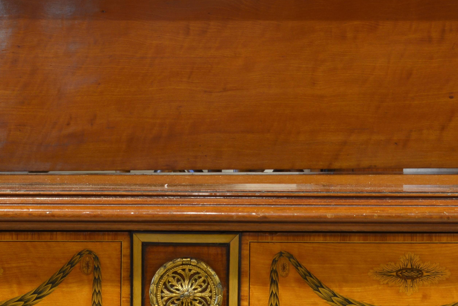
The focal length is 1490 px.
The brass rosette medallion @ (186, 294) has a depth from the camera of 193 centimeters.
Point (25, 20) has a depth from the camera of 239 centimeters.
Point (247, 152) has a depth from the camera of 239 centimeters.
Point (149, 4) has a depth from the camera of 239 centimeters.
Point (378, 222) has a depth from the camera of 190 centimeters.
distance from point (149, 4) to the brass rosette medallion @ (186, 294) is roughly 64 centimeters
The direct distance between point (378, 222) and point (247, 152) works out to 52 centimeters.
